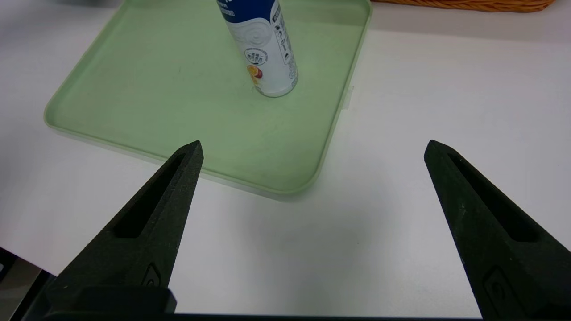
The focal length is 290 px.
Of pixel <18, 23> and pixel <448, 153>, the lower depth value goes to pixel <448, 153>.
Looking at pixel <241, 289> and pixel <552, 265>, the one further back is pixel <241, 289>.
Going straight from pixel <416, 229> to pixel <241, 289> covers 6.2in.
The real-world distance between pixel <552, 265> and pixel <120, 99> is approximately 16.9in.
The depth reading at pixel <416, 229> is 9.5in.
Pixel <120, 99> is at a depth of 14.8in.
